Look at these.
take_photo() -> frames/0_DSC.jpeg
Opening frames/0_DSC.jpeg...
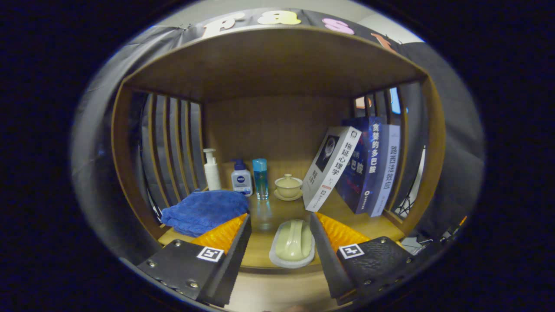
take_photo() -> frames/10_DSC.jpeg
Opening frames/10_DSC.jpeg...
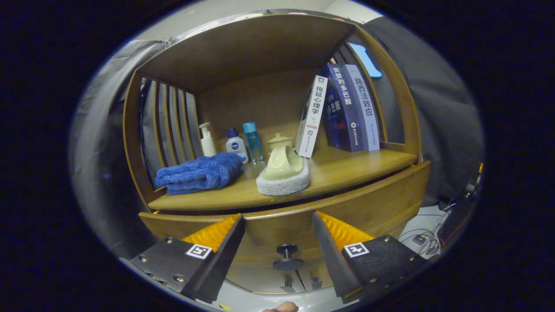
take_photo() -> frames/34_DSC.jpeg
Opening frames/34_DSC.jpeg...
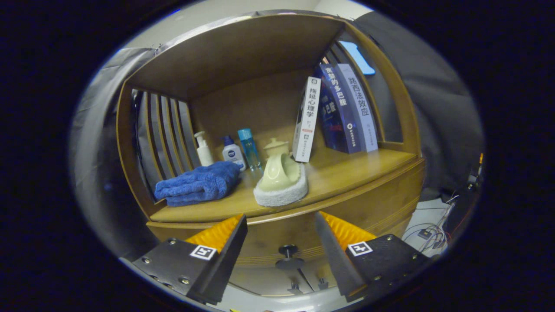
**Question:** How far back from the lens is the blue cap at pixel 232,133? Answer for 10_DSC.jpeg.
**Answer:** 440 millimeters

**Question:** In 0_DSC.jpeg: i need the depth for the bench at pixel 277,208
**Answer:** 369 millimeters

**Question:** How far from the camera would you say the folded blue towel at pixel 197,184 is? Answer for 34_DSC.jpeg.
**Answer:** 213 millimeters

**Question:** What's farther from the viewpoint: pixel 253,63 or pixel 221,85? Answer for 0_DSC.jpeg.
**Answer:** pixel 221,85

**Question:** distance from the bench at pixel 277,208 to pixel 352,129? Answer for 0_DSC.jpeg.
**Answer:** 296 millimeters

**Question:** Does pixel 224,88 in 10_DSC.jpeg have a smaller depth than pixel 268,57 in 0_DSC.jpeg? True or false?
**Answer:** false

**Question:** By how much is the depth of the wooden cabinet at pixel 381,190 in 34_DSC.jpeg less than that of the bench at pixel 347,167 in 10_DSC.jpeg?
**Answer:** 73 millimeters

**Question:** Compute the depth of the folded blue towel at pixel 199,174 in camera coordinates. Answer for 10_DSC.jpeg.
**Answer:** 218 millimeters

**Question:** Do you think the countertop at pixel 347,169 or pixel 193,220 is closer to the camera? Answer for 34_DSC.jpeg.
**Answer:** pixel 193,220

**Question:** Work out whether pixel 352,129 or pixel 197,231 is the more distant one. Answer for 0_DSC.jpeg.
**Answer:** pixel 352,129

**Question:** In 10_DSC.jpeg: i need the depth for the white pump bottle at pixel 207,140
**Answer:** 429 millimeters

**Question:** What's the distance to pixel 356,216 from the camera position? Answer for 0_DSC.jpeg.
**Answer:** 291 millimeters

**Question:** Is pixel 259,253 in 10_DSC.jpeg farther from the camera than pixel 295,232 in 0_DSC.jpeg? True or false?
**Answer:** false

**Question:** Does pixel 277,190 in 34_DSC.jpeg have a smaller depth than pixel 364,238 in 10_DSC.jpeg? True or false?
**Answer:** false

